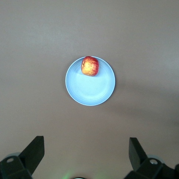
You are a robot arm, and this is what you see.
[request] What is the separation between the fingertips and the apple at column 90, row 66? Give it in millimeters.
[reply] 398 mm
